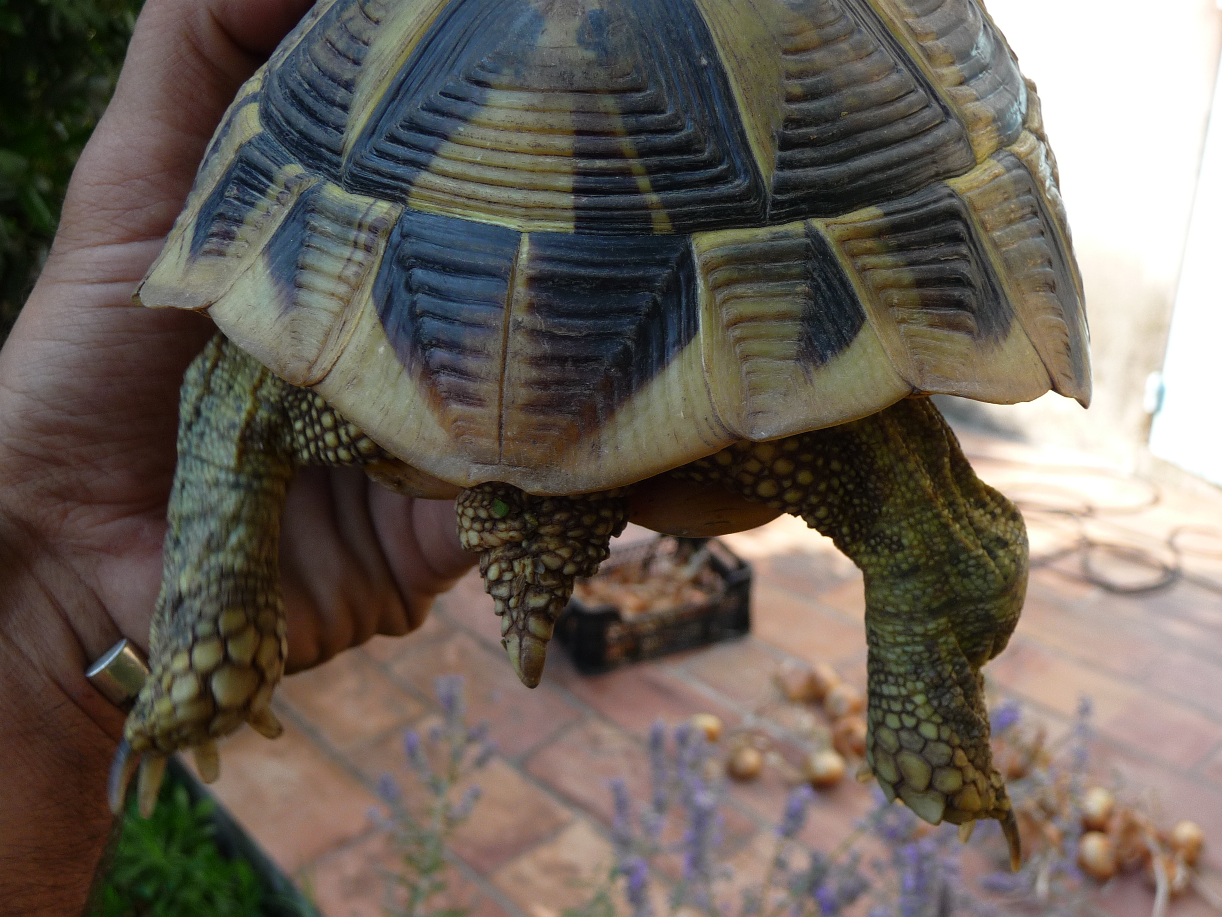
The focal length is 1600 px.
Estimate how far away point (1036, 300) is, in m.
1.121
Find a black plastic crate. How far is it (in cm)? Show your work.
Pixel: (661, 625)
Opposite edges: (561, 642), (749, 586)
Size in pixels = √((749 − 561)² + (642 − 586)²) = 196 px
True size ≈ 33.0 cm
Distance from the camera = focal length × true size / size in pixels = 1600 × 33.0 / 196 = 269.4 cm
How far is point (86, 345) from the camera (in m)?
1.432
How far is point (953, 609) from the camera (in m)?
1.210
